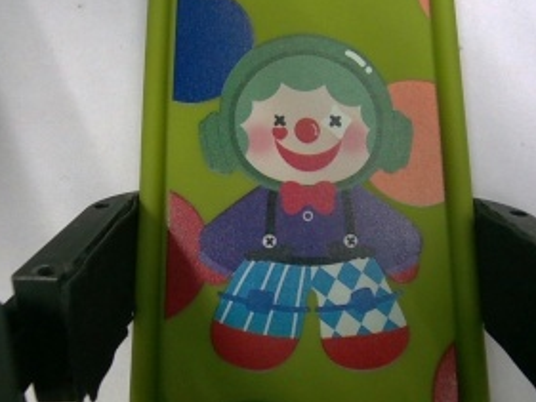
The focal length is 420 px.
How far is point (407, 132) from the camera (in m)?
0.086
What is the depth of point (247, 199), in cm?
8.3
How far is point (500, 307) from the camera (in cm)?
7.4
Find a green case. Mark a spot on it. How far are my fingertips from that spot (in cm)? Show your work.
Where the fingertips would meet: at (294, 210), depth ≈ 11.2 cm
Green case: at (308, 315), depth ≈ 7.9 cm
Forward = object depth − fingertip depth = 7.9 − 11.2 = -3.3 cm
Right of the fingertips ≈ 0.0 cm
Down from the fingertips ≈ 1.8 cm
Distance = √(forward² + right² + down²) = √((-3.3)² + 0.0² + 1.8²) = 3.8 cm
